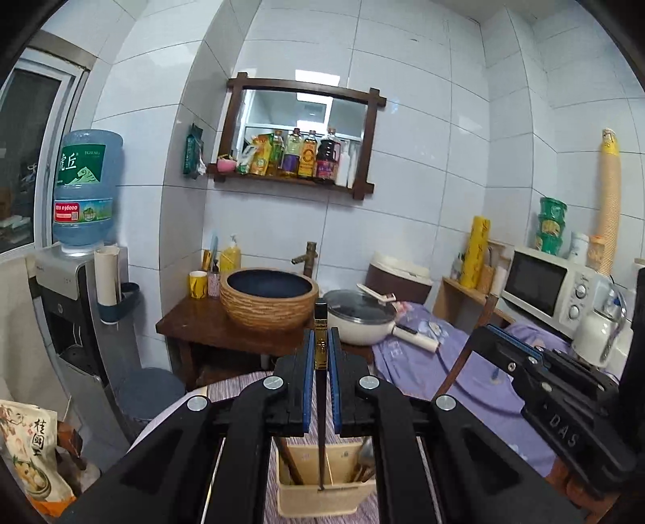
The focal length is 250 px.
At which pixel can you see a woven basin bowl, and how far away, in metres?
[268, 300], 0.777 metres

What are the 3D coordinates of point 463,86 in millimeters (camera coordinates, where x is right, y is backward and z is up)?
(847, -984, 1109)

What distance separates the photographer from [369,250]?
3.961ft

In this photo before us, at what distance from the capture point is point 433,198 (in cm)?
116.1

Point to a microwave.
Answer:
(544, 286)

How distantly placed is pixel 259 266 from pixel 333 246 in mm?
373

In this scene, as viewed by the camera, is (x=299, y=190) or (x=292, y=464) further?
(x=299, y=190)

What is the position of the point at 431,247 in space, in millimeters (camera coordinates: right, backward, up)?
(583, -1229, 126)

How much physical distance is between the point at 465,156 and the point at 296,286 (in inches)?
45.31

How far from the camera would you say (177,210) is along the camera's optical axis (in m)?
0.82

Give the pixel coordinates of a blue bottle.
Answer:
(87, 186)

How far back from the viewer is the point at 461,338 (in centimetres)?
81.5

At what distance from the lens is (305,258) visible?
1.07m

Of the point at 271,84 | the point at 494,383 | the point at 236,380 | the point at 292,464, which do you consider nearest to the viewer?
the point at 292,464

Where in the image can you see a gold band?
(321,323)

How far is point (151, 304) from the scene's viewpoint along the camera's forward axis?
0.78 m

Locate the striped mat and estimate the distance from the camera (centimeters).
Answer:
(225, 389), 52.3 centimeters

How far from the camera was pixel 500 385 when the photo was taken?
1.978 feet

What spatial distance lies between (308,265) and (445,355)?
68.7 centimetres

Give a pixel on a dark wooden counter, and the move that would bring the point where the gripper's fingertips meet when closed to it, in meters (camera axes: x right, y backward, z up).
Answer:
(190, 323), offset (-0.485, -0.673, -0.155)

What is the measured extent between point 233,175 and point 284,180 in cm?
22.9

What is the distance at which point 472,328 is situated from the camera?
3.741 ft
